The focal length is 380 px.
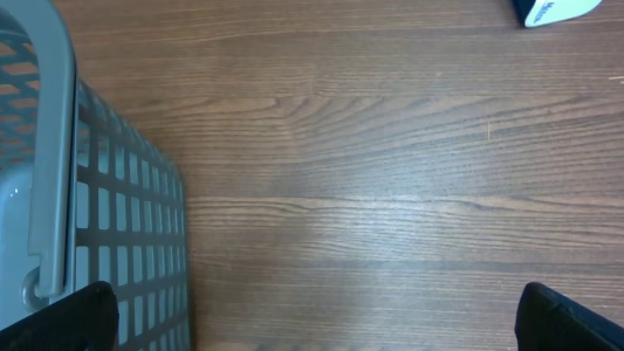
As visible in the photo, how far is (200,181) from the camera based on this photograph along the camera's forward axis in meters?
0.456

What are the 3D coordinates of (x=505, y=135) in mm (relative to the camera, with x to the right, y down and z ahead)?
(226, -47, 443)

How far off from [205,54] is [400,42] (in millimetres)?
248

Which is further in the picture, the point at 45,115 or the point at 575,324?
the point at 45,115

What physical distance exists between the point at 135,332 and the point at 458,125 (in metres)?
0.387

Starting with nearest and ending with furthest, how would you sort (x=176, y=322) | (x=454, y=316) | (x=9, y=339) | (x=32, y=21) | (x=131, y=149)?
(x=9, y=339)
(x=32, y=21)
(x=131, y=149)
(x=176, y=322)
(x=454, y=316)

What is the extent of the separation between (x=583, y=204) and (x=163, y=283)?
0.448 m

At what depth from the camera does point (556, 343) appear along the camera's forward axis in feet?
0.253

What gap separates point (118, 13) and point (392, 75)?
1.225 feet

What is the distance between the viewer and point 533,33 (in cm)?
46.2

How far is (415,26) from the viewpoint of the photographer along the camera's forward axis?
1.553ft

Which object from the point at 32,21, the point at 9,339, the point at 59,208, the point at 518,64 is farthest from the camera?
the point at 518,64

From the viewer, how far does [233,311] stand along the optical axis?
42.7 cm

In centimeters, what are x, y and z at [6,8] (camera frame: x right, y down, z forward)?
(-15.8, -8.6, 19.2)

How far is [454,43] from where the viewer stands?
466 mm

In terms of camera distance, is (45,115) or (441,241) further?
(441,241)

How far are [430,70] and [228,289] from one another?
1.154ft

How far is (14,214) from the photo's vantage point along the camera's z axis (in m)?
0.437

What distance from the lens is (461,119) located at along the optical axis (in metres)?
0.449

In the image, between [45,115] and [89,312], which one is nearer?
[89,312]

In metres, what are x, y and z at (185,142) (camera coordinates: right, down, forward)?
(-0.155, -0.041, 0.466)

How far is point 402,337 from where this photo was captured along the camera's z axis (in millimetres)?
412

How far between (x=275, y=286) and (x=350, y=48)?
300mm
